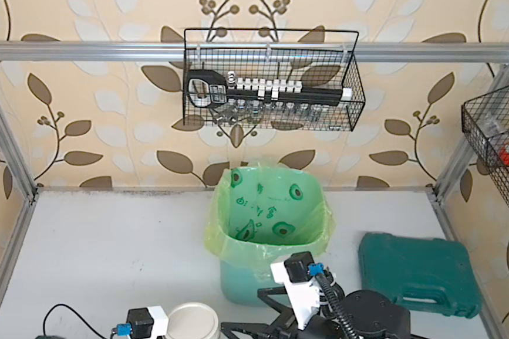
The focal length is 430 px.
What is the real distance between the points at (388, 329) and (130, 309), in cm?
30.7
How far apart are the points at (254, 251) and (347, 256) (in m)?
0.398
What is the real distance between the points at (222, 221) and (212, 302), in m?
0.247
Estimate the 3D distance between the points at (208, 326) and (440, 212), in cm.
90.3
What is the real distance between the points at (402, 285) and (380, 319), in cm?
56.2
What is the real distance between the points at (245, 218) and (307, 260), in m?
0.477
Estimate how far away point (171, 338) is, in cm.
57.8
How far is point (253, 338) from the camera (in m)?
0.534
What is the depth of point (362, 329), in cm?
44.7
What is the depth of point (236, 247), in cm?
79.1
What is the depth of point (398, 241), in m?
1.047
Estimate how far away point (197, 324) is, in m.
0.596
